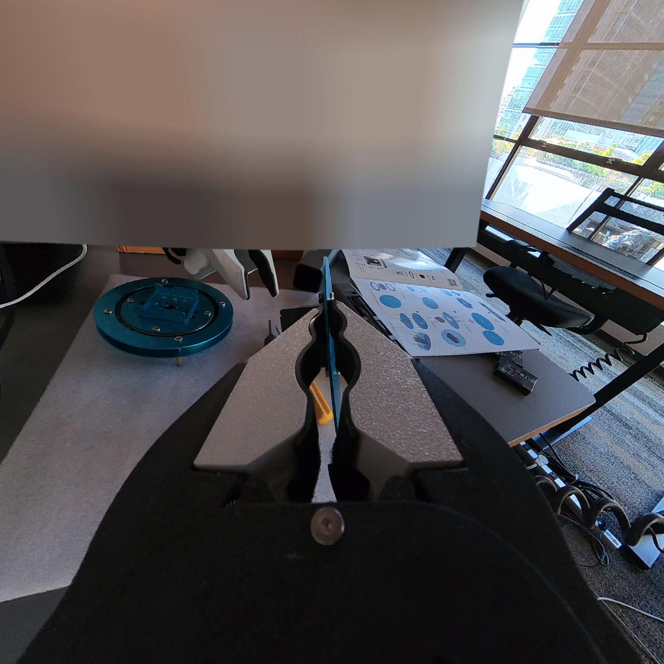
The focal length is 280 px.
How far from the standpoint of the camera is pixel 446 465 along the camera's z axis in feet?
0.211

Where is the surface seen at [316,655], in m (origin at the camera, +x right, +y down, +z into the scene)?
(-0.002, 0.043, 0.037)

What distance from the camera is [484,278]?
5.361 ft

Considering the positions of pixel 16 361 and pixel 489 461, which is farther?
pixel 16 361

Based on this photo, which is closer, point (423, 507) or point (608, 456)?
point (423, 507)

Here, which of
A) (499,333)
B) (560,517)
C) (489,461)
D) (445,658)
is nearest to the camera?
(445,658)

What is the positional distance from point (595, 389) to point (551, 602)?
2420 mm

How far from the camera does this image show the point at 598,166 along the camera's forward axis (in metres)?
2.588

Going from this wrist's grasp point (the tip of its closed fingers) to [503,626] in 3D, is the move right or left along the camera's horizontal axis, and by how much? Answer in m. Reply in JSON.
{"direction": "right", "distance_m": 0.026}

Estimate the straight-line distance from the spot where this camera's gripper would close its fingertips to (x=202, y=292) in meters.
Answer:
0.224

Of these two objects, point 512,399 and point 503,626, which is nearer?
point 503,626

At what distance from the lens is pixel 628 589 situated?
913 millimetres

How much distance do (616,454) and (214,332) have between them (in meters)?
1.985

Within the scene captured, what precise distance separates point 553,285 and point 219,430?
1.445 metres

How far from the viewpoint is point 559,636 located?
39 millimetres

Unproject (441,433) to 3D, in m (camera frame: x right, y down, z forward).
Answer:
(0.028, 0.026, 0.071)

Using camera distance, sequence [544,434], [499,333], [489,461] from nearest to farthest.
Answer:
[489,461] → [499,333] → [544,434]

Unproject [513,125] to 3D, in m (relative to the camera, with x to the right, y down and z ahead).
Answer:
(2.065, -2.349, 3.172)

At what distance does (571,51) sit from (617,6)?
336 millimetres

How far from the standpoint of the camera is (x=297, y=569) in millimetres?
45

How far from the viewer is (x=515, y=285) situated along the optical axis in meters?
1.529

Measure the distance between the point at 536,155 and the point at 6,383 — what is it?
4200mm

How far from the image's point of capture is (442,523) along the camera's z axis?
50mm

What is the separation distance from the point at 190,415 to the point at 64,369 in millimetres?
253

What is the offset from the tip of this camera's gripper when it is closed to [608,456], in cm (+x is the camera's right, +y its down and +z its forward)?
(135.8, 62.2, 121.2)

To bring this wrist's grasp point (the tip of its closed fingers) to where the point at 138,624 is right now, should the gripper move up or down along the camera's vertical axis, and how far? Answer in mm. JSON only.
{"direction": "down", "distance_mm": 55}

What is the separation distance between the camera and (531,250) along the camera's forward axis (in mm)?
1278
